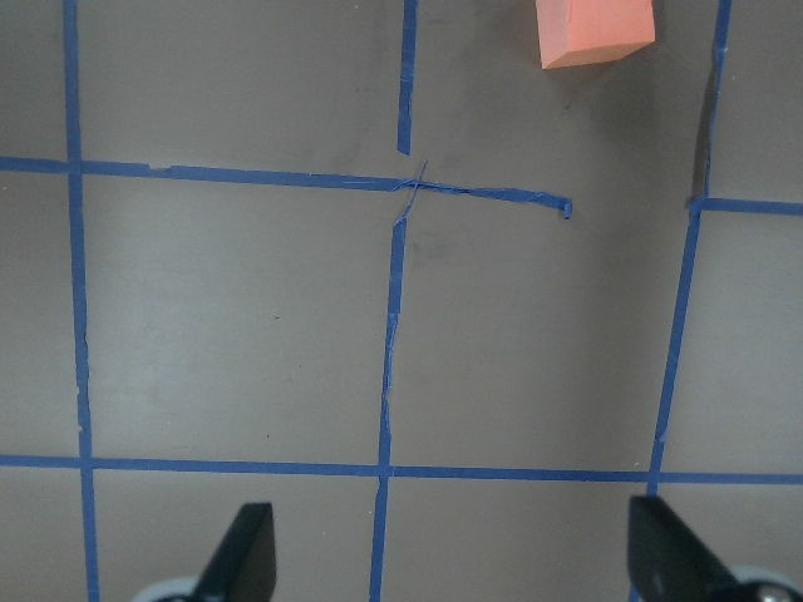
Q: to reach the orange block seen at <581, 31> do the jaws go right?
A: yes
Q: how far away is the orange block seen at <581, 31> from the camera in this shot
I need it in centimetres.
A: 38 cm from the camera.
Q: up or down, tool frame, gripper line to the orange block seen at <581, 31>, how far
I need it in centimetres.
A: Approximately 21 cm up.
